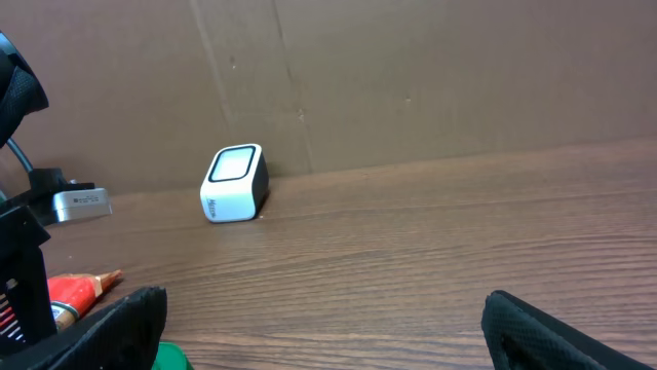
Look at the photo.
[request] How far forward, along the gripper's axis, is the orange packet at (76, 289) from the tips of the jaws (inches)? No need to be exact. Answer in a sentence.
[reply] To be level with the orange packet at (76, 289), the gripper must still advance 9 inches.
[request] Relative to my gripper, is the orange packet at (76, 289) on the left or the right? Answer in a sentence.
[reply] The orange packet at (76, 289) is positioned to the gripper's left.
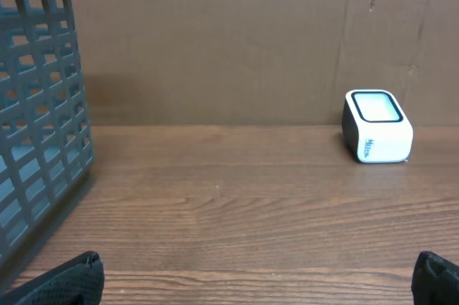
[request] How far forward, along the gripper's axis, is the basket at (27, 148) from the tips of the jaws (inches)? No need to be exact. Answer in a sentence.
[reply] To be level with the basket at (27, 148), the gripper must still advance 7 inches.
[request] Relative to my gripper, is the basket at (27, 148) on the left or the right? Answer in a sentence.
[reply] The basket at (27, 148) is positioned to the gripper's left.
